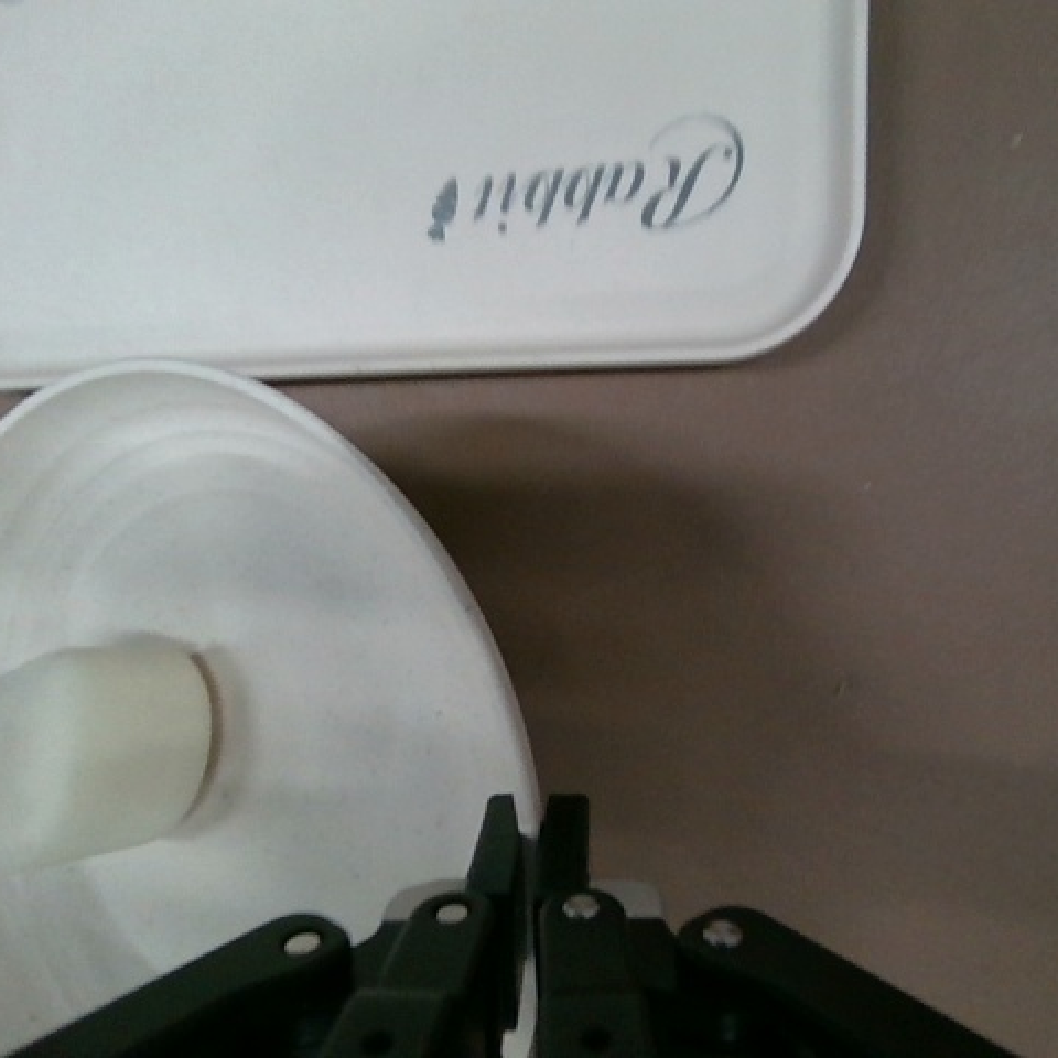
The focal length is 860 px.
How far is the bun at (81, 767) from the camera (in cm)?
19.4
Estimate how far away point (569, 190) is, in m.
0.225
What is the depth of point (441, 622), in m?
0.182
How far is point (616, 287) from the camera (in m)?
0.225
